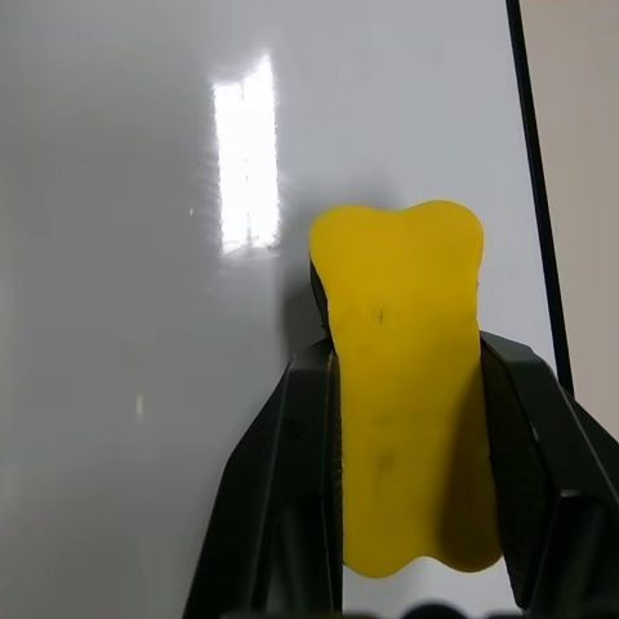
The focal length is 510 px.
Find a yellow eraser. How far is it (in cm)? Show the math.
Pixel: (399, 400)
Edge pixels: (395, 210), (415, 559)
Size in pixels = √((415 - 395)² + (559 - 210)²) = 350 px
True size ≈ 6.0 cm
Distance from the camera = focal length × true size / size in pixels = 510 × 6.0 / 350 = 8.7 cm
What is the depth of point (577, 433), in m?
0.069
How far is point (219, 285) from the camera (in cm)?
11.9
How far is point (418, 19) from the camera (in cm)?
14.1
